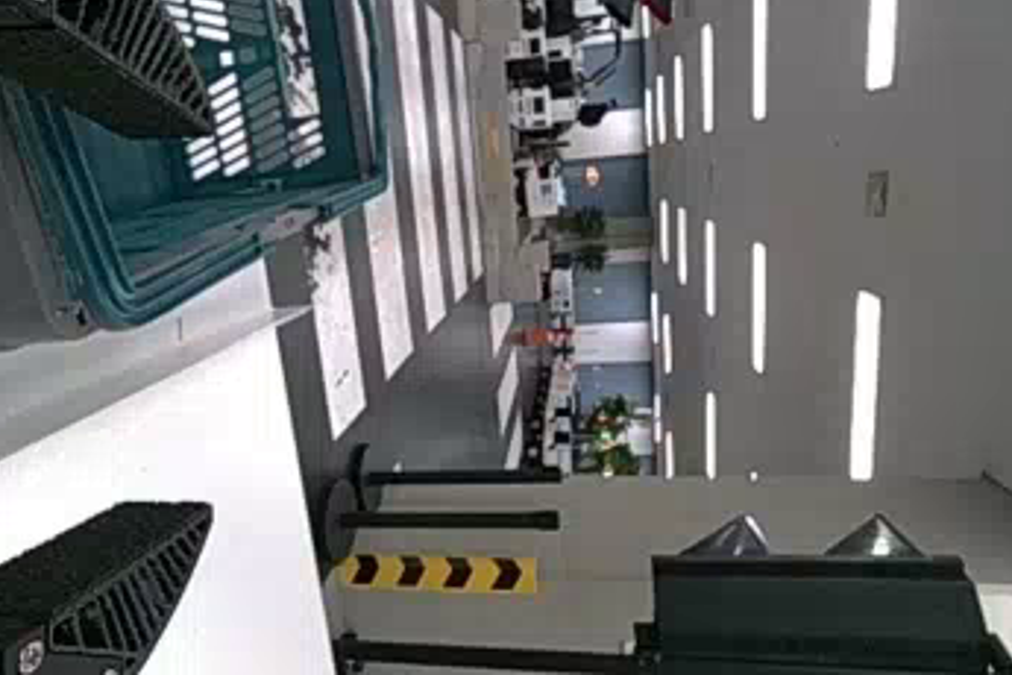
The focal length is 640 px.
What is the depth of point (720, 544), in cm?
173.3
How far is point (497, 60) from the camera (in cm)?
733.2
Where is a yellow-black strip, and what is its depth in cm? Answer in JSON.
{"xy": [397, 573], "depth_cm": 247.2}
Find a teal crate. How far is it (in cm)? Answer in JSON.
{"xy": [262, 27], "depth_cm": 41.8}
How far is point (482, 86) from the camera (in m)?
6.66
